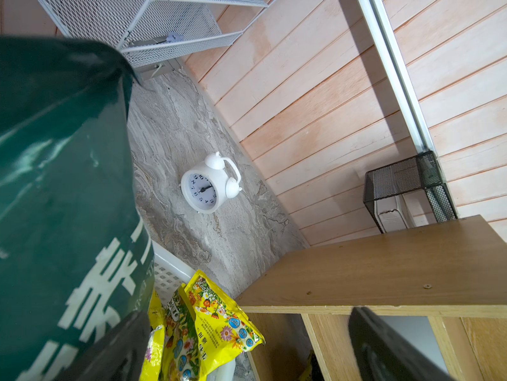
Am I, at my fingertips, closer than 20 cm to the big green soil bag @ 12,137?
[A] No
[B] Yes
[B] Yes
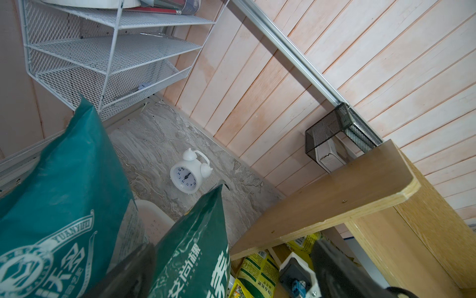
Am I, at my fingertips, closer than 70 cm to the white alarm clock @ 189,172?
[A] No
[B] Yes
[B] Yes
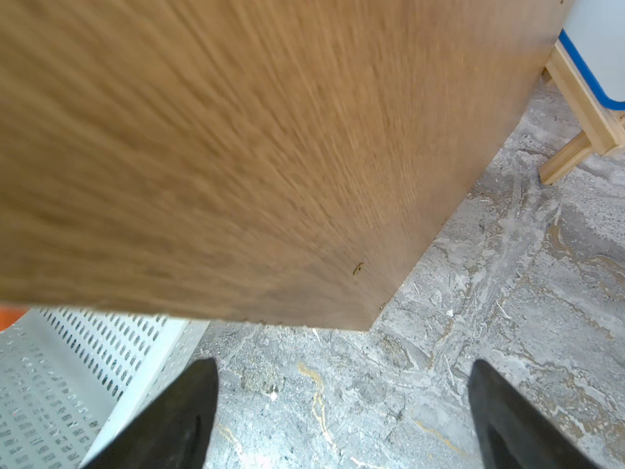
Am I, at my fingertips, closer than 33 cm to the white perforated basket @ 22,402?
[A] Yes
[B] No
[B] No
